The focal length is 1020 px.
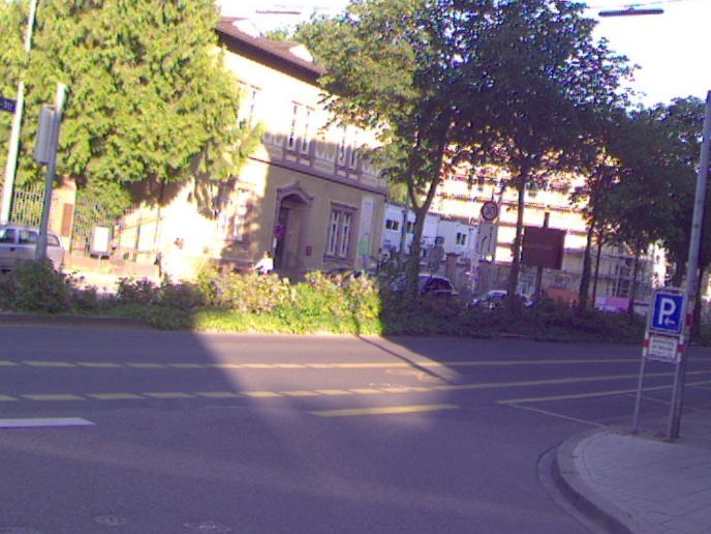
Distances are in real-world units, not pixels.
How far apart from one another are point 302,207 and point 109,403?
41.3 meters

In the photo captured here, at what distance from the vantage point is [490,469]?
9.30 meters

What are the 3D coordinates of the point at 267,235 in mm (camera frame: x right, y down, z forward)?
(-4031, -1412, 48382)

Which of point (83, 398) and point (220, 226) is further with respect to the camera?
point (220, 226)

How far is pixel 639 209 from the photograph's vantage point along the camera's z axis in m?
40.7

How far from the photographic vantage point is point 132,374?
12.2 meters

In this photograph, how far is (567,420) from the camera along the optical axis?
13569 millimetres

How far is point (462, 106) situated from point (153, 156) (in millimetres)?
17955

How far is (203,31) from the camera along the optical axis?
127 ft

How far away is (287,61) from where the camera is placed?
46528 mm

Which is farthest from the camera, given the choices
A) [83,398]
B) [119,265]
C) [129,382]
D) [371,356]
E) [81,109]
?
[119,265]

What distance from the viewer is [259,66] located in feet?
154

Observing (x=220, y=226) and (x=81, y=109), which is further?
(x=220, y=226)

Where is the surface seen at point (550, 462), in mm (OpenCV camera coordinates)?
(2006, 1927, 10289)

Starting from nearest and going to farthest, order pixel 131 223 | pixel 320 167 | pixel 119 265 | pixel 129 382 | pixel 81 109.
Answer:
1. pixel 129 382
2. pixel 81 109
3. pixel 119 265
4. pixel 131 223
5. pixel 320 167

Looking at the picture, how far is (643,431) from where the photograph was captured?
12.3m

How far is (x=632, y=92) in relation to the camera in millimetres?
34976

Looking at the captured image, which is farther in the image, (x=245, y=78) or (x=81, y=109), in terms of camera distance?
(x=245, y=78)

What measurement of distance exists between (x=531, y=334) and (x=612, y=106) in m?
9.65

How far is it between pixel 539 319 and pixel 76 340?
20.4 metres

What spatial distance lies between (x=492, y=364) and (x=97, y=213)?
23.8 meters

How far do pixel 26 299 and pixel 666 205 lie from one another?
99.2ft

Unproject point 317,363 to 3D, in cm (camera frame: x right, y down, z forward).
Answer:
(-57, 148, 1631)
